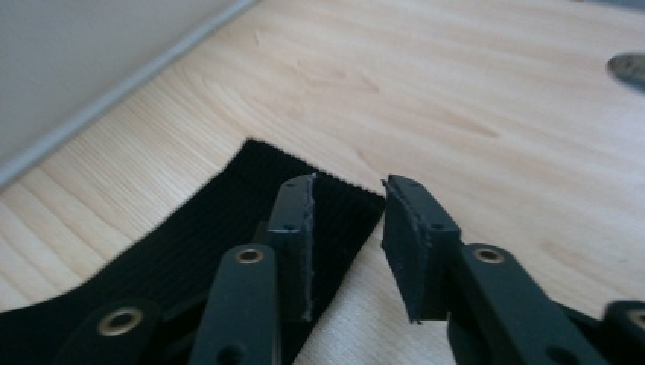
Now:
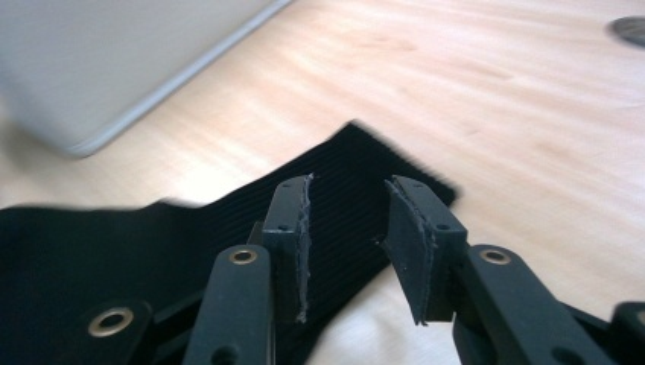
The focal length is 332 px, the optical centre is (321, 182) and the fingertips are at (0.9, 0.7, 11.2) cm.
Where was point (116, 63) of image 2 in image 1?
out of view
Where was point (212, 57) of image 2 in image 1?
[115, 97]
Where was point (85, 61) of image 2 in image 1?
out of view
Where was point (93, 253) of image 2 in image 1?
out of view
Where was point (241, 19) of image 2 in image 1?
[158, 44]
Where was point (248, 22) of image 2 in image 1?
[169, 47]
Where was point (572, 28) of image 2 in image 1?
[567, 65]
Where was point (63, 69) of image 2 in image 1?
out of view
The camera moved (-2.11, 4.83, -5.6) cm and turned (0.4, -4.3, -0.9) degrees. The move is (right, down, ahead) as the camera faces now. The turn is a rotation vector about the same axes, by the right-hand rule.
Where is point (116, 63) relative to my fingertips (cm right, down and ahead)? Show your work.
In image 1: out of view, so can't triangulate
Estimated depth ≈ 20.4 cm
Right of the camera ≈ -12.8 cm
Down from the camera ≈ -7.4 cm
From the fingertips = (right, down, depth) - fingertips = (-12.8, -7.4, 20.4) - (0.9, 0.7, 11.2) = (-13.7, -8.1, 9.2) cm
Between the fingers? no
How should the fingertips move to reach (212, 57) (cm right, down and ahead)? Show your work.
In image 1: (115, 97)
Lens distortion: small
With the camera's turn undone = (115, 97) rotated by (-0.4, 4.3, 0.9) degrees = (150, 100)
Disparity in x = 150 - 212 = -62 px
Pixels from centre = 150 - 321 = -171 px
Depth = (focal length × move right - pixels from centre × move ahead) / disparity = (332 × (-2.11) - (-171) × (-5.6)) / (-62) = (-700.52 - 957.6) / (-62) = -1658.12 / (-62) = 26.7 cm
Right of the camera = (x - centre x) × depth / focal length = (212 - 321) × 26.7 / 332 = -8.8 cm
Down from the camera = (y - centre y) × depth / focal length = (57 - 182) × 26.7 / 332 = -10.1 cm
From the fingertips = (right, down, depth) - fingertips = (-8.8, -10.1, 26.7) - (0.9, 0.7, 11.2) = (-9.7, -10.8, 15.5) cm
Between the fingers? no
